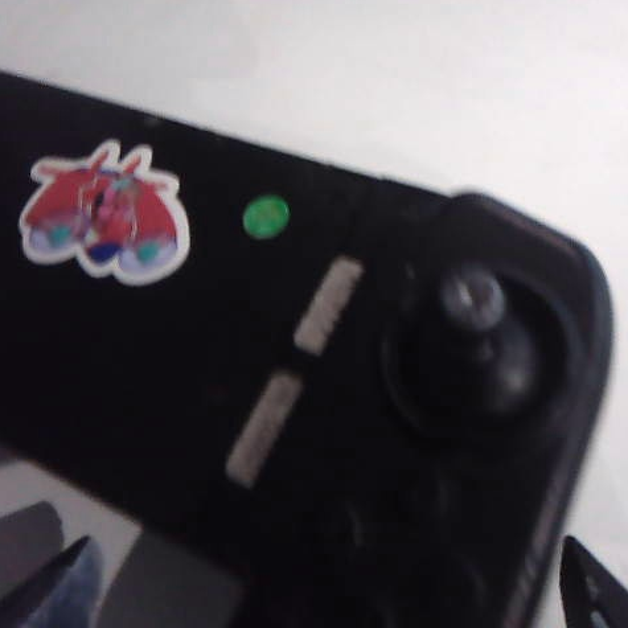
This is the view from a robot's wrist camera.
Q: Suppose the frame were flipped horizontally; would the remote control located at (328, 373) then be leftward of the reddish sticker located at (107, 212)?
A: Yes.
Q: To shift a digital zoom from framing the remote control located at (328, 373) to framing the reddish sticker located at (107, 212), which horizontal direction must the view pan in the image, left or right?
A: Left.
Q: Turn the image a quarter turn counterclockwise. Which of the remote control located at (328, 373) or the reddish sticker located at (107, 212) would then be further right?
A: The remote control.
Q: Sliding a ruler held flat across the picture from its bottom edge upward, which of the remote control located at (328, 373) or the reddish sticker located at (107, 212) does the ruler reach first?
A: The remote control.
